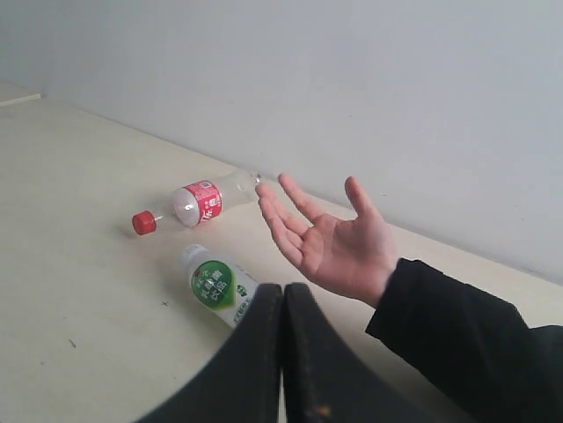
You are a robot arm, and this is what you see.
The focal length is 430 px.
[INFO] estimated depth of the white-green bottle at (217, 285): 0.483 meters
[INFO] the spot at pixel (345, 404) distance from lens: 0.064 meters
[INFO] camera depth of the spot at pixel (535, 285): 0.665 meters
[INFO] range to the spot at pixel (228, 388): 0.069 meters
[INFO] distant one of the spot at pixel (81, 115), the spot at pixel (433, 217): the spot at pixel (81, 115)
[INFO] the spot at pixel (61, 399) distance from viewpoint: 0.400 meters
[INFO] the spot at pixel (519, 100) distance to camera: 0.599 meters
